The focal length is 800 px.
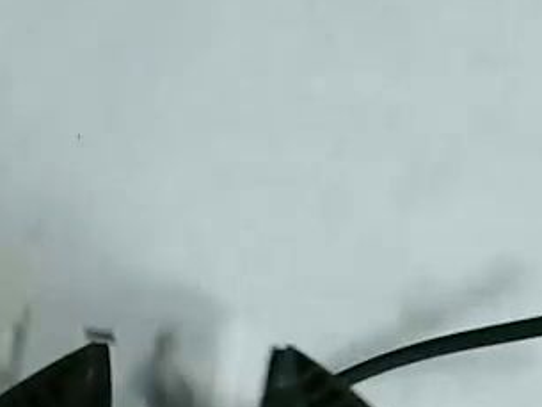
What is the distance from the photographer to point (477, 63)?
0.701 ft

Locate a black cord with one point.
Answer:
(475, 338)

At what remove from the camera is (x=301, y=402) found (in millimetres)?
117

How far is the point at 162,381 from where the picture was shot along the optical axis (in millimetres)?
192

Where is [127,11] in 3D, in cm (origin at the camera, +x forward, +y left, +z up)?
(21.4, 3.8, 5.1)

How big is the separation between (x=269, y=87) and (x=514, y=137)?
0.060 metres

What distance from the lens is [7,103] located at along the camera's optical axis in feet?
0.681

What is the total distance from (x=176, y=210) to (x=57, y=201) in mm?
31

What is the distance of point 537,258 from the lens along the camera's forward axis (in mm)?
203

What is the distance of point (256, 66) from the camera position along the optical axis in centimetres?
21.2

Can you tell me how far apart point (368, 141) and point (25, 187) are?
3.44 inches

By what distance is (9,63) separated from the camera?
0.690 ft

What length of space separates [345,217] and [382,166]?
1.6cm

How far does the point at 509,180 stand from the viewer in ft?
0.679

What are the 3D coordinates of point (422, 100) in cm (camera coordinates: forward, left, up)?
(21.1, -3.7, 2.5)
